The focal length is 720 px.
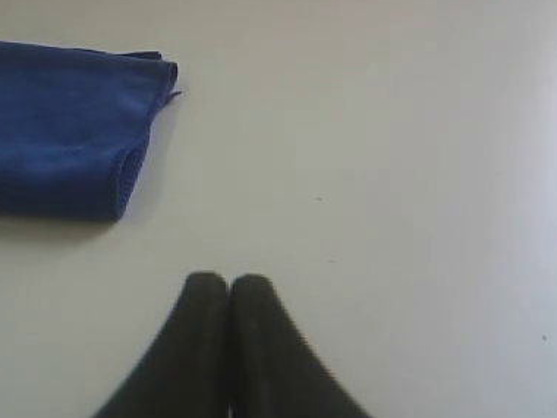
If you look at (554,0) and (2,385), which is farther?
(554,0)

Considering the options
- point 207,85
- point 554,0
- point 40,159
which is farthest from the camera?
point 554,0

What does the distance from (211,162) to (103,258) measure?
97 mm

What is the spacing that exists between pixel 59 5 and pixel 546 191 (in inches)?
15.94

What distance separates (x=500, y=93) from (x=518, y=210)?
0.429 ft

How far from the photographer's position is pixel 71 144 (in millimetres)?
406

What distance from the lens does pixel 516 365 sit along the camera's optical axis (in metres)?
0.33

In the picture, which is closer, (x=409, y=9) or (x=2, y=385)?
(x=2, y=385)

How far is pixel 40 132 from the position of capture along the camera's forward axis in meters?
0.41

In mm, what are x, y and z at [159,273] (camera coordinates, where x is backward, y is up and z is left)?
(-352, -31, 58)

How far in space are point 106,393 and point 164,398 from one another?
0.23 m

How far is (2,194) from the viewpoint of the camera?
14.57 inches

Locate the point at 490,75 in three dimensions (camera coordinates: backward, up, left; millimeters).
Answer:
(-525, 96, -151)

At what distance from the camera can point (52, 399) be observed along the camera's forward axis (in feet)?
0.97

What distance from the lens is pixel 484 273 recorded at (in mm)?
368

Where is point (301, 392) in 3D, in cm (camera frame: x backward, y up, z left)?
(-8.4, -2.0, -0.2)

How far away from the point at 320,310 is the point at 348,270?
0.101ft

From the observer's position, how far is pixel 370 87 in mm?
503

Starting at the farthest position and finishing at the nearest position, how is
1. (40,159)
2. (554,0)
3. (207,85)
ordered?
1. (554,0)
2. (207,85)
3. (40,159)

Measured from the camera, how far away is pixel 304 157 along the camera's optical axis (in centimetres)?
43.3

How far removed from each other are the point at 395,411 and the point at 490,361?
0.170 feet

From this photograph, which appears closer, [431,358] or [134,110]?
[431,358]

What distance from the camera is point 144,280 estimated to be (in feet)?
1.14
